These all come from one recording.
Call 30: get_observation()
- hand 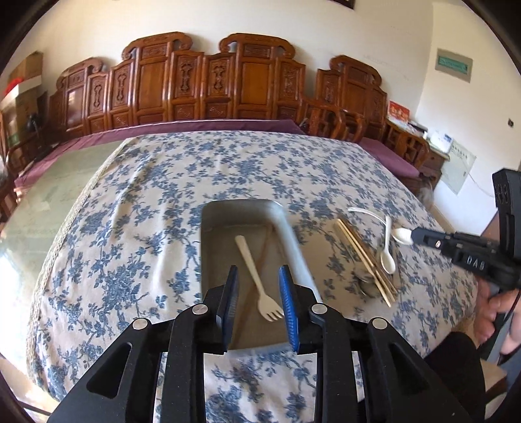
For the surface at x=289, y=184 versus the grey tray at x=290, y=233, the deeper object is the surface at x=289, y=184.
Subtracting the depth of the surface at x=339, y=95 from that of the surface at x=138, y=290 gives -99.9 cm.
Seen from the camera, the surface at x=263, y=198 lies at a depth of 40.3 cm.
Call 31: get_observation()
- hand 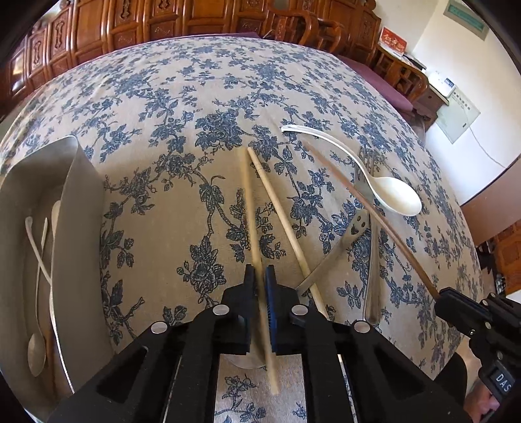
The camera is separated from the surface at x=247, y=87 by 23.5 cm.
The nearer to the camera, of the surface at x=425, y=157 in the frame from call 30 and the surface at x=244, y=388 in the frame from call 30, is the surface at x=244, y=388 in the frame from call 30.
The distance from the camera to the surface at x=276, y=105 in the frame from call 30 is 121.1 cm.
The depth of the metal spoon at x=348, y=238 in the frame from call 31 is 15.5 cm.
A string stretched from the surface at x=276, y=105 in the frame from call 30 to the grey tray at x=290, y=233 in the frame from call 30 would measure 124.6 cm.
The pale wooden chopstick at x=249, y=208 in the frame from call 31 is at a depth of 15.2 cm.
